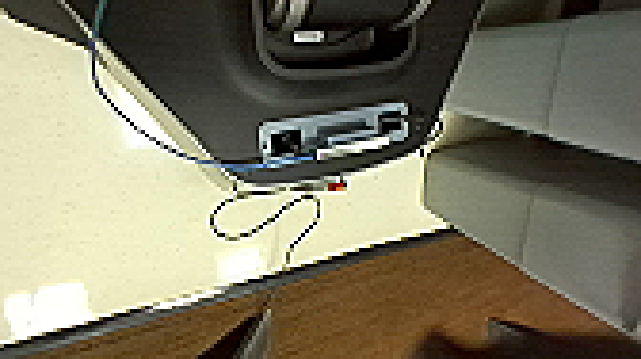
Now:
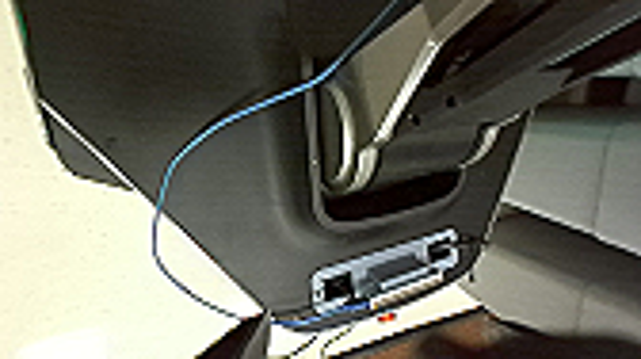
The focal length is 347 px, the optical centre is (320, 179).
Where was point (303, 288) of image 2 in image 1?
[250, 138]
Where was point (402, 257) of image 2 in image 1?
[352, 124]
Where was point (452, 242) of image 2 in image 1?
[402, 115]
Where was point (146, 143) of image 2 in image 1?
out of view
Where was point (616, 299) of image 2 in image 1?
[561, 195]
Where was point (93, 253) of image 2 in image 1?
[49, 144]
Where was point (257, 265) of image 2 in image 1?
[202, 107]
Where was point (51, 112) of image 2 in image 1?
out of view
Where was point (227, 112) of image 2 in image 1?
out of view
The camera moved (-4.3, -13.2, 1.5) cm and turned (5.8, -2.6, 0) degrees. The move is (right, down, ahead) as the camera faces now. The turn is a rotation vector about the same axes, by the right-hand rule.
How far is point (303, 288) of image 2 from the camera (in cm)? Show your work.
In image 1: (250, 138)
Lens distortion: small
Corrected for the turn = (250, 138) rotated by (-5.8, 2.6, 0) degrees = (267, 174)
Disparity in y = 174 - 288 = -114 px
Pixels from centre = 174 - 179 = -5 px
Depth = (focal length * move down - pixels from centre * move ahead) / disparity = (347 * (-13.2) - (-5) * 1.5) / (-114) = (-4580.4 - (-7.5)) / (-114) = -4572.9 / (-114) = 40.1 cm
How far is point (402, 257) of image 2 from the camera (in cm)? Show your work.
In image 1: (352, 124)
Lens distortion: small
Corrected for the turn = (352, 124) rotated by (-5.8, 2.6, 0) degrees = (368, 159)
Disparity in y = 159 - 257 = -98 px
Pixels from centre = 159 - 179 = -20 px
Depth = (focal length * move down - pixels from centre * move ahead) / disparity = (347 * (-13.2) - (-20) * 1.5) / (-98) = (-4580.4 - (-30)) / (-98) = -4550.4 / (-98) = 46.4 cm
